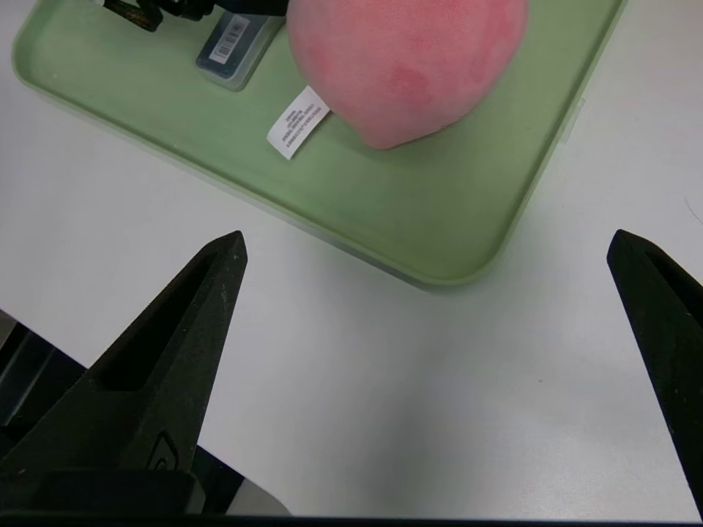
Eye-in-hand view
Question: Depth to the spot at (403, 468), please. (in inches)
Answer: 9.9

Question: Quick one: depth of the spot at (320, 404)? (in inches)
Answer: 10.6

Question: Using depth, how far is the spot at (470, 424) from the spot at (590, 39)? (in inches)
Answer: 9.2

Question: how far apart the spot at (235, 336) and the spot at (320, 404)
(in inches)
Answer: 2.6

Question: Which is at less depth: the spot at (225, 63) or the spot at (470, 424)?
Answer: spot at (470, 424)

